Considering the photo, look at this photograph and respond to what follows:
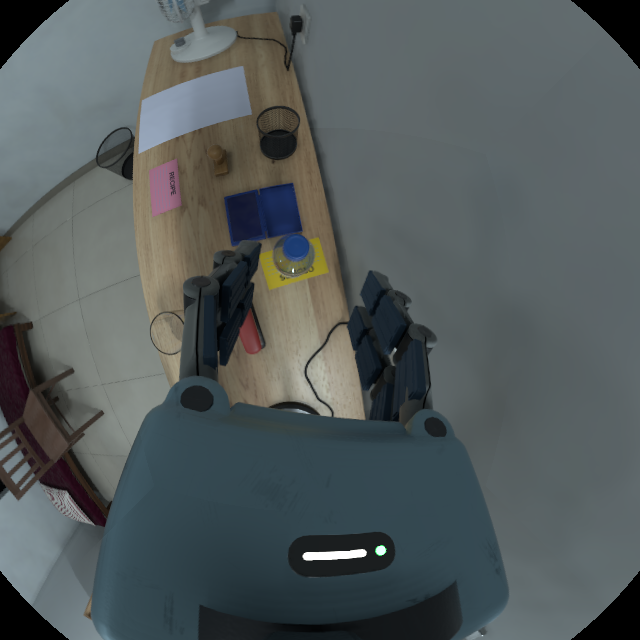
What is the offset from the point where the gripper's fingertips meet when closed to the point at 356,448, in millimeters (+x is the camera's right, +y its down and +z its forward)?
(15, 39, -101)

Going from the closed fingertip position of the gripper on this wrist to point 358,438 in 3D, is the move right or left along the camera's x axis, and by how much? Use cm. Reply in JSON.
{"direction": "right", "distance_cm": 1.6}

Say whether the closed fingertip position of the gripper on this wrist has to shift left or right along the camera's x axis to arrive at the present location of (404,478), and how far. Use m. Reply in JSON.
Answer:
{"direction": "right", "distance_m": 0.026}

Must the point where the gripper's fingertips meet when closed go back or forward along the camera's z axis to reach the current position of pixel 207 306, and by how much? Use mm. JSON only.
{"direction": "back", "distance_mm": 71}

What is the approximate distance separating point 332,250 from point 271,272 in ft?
0.436

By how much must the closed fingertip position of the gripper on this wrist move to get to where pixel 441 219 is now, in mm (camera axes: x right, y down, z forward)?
(106, -69, 22)

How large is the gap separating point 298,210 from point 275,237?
0.238 feet

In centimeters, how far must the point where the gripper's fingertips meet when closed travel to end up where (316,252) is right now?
36.1

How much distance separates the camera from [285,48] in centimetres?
37.6

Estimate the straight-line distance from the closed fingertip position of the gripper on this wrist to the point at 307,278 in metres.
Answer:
0.354

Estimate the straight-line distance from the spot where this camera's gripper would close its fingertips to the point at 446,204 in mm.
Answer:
131

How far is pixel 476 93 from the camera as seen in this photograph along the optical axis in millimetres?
81

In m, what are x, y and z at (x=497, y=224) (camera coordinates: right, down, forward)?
(0.109, -0.059, 0.115)

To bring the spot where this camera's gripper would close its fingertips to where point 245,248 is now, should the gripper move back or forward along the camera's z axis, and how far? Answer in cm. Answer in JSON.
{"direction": "back", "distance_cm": 2.1}

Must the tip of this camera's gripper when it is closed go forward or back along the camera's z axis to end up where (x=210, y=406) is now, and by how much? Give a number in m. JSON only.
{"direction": "back", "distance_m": 0.101}

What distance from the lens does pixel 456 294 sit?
0.581ft

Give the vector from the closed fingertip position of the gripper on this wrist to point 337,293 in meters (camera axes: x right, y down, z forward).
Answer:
(0.044, -0.043, 0.359)

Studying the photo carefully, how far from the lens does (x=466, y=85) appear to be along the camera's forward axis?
0.083m

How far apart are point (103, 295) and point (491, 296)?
5.804 feet

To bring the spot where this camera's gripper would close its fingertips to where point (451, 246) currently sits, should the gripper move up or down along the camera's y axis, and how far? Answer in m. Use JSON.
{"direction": "up", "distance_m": 0.046}
